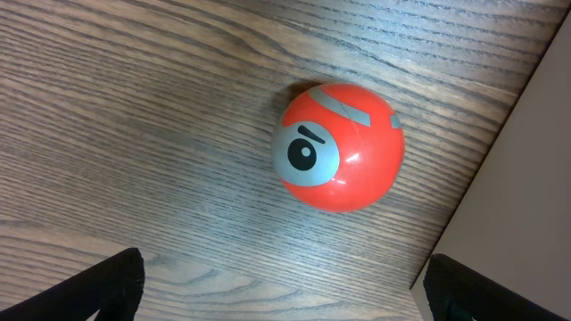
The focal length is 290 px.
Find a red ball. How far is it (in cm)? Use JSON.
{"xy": [337, 139], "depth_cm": 10.7}
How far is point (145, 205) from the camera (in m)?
0.18
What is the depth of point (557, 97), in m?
0.13
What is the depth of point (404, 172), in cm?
17.0
